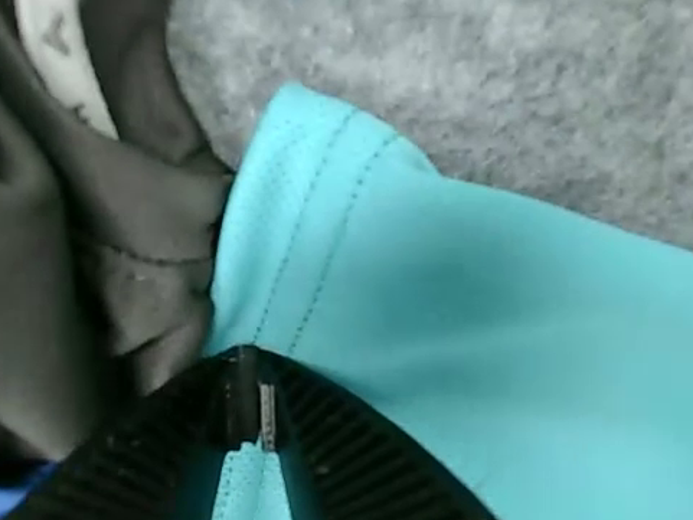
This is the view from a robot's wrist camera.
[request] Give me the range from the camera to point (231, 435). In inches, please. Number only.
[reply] 4.7
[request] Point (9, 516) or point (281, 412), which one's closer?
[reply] point (9, 516)
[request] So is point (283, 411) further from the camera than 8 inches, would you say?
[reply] no
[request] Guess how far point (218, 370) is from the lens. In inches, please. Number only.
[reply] 4.6
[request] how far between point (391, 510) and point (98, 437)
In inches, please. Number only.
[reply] 1.8
